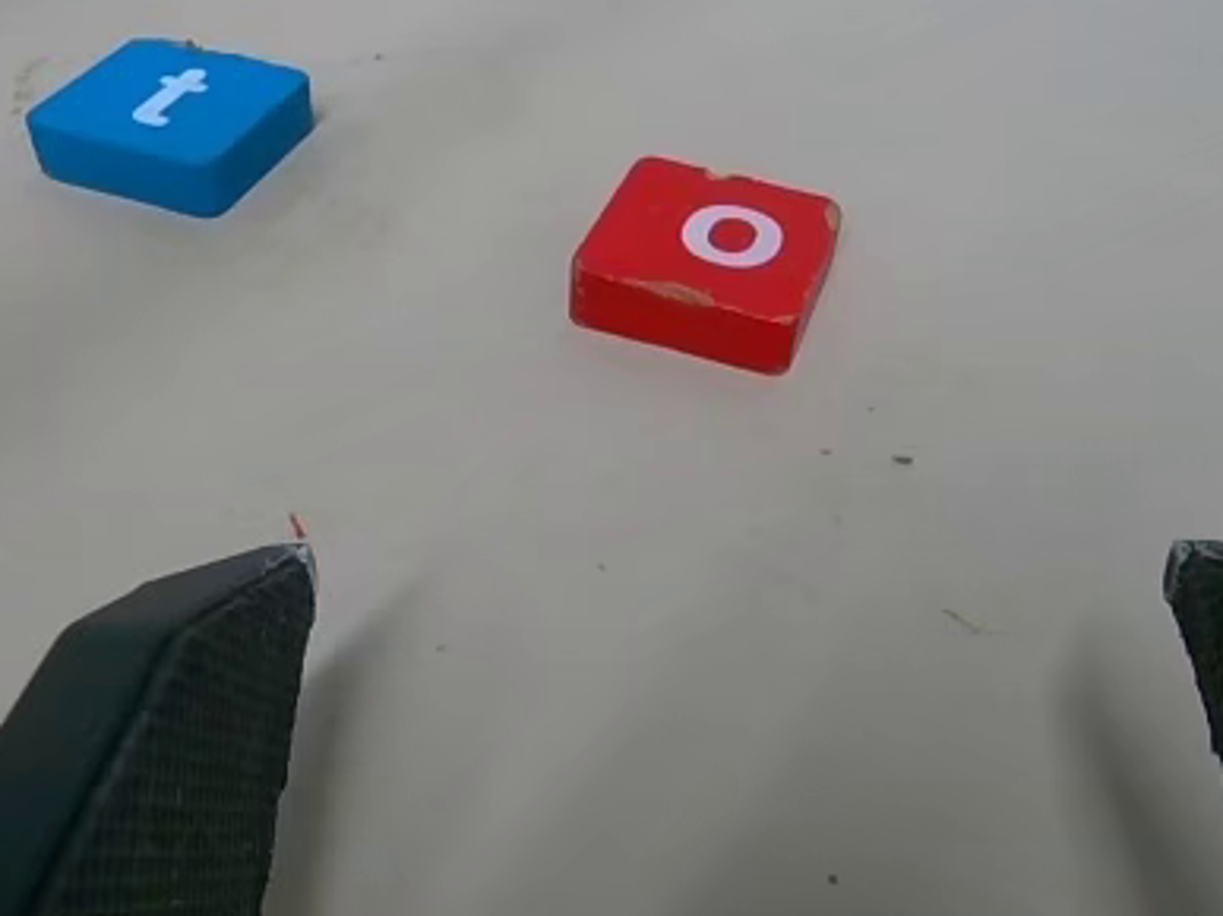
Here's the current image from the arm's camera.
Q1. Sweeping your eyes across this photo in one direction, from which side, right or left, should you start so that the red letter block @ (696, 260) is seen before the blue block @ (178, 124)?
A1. right

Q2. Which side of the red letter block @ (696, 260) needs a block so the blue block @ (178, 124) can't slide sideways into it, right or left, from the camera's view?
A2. left

